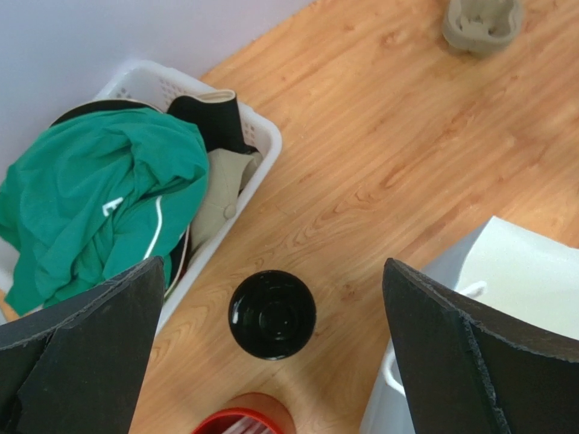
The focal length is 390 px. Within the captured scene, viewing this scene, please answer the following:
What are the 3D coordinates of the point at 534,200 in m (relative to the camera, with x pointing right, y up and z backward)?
(0.350, 0.024, -0.572)

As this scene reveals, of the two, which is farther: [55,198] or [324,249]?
[324,249]

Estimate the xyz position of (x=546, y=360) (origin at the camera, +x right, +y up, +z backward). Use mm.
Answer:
(40, -22, -62)

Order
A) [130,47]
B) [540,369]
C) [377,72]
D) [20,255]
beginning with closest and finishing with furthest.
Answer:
1. [540,369]
2. [20,255]
3. [130,47]
4. [377,72]

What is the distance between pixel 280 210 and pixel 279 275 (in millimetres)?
188

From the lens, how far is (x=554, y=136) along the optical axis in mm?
602

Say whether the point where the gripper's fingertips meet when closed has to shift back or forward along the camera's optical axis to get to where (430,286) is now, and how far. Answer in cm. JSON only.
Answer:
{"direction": "back", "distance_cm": 3.5}

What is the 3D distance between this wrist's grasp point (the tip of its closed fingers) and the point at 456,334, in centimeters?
7.4

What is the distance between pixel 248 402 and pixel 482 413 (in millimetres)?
396

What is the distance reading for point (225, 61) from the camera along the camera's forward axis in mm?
668

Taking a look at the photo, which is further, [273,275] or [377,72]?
[377,72]

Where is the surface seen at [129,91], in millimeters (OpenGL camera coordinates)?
(-233, 182, -560)

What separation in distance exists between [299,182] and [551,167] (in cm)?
37.1

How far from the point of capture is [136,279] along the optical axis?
0.12 m

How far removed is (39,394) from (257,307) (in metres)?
0.38

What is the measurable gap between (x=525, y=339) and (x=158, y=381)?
52.5 cm

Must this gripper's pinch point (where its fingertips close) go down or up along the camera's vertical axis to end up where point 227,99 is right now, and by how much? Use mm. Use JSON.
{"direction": "up", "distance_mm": 163}

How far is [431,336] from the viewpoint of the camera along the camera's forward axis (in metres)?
0.10

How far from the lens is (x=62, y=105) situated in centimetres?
53.1

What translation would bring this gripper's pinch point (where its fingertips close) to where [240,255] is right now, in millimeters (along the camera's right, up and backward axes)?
(-65, -35, -413)

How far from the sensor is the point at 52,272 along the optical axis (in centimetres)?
39.6

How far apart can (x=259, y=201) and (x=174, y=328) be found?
0.22m

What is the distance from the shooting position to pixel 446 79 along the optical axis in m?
0.64

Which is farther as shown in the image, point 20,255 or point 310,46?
point 310,46

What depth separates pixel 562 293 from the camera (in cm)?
34.4

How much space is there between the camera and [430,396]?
10.4cm

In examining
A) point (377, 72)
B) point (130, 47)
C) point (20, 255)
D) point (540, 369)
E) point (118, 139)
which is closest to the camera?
point (540, 369)
